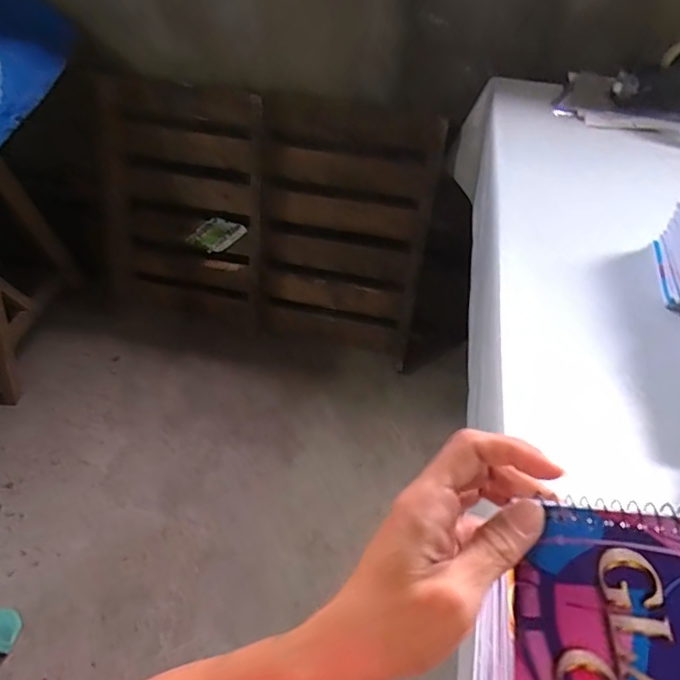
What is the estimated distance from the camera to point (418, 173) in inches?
51.13

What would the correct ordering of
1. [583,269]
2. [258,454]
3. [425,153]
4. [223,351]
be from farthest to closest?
[223,351], [258,454], [425,153], [583,269]

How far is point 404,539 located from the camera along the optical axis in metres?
0.214

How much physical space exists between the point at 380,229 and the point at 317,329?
0.391 meters

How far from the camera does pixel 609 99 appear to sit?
1.066 m

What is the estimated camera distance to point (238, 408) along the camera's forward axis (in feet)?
4.865

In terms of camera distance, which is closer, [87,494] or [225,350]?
[87,494]

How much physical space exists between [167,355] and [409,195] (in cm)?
88.4

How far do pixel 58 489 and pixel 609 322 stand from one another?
127.7cm

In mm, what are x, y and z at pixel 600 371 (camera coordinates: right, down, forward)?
(293, 35, 567)

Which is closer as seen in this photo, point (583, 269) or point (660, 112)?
point (583, 269)

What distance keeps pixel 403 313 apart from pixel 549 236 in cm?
83.8

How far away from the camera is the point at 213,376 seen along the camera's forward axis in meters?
1.562

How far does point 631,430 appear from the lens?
0.509 metres

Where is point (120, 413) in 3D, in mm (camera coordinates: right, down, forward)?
(-619, 207, 1419)

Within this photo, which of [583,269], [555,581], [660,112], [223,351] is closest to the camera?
[555,581]

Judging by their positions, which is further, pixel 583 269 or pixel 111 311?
pixel 111 311

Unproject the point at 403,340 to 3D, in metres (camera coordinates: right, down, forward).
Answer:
(0.204, 0.003, 1.610)

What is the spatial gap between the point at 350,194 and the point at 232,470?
2.674ft

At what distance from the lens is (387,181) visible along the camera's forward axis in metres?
1.325

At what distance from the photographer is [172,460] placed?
52.89 inches

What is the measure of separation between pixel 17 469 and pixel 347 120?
4.016 ft

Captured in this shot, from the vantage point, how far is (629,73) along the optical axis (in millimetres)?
1018
